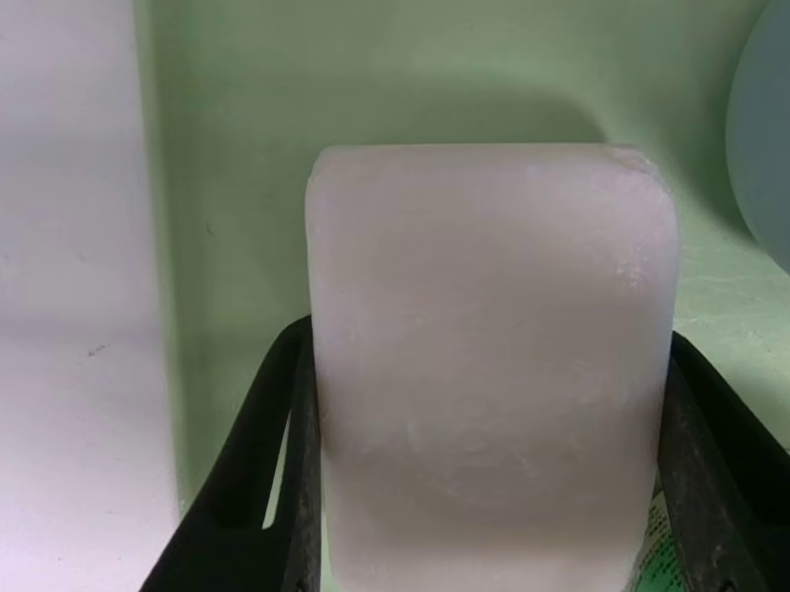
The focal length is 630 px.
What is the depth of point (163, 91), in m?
0.117
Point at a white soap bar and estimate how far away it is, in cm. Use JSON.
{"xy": [491, 380], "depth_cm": 10.7}
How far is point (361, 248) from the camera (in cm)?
10.2
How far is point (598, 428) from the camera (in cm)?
11.0
